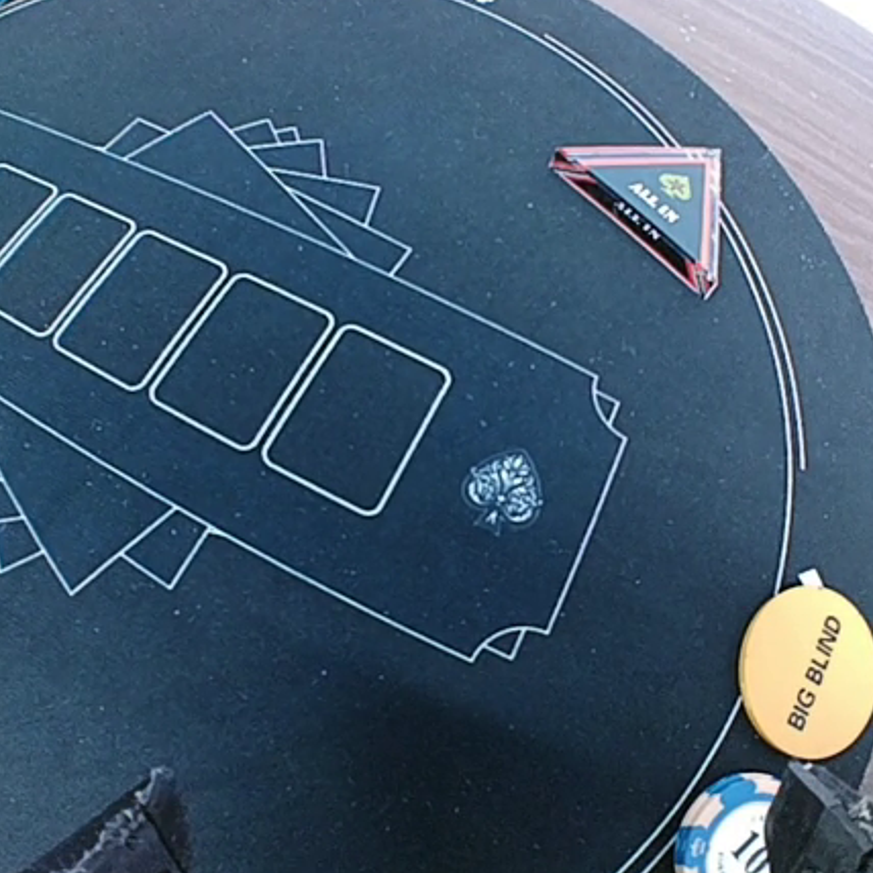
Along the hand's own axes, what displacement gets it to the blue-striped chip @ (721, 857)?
0.058 m right, 0.061 m down and 0.029 m forward
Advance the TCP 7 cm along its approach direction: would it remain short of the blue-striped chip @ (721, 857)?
no
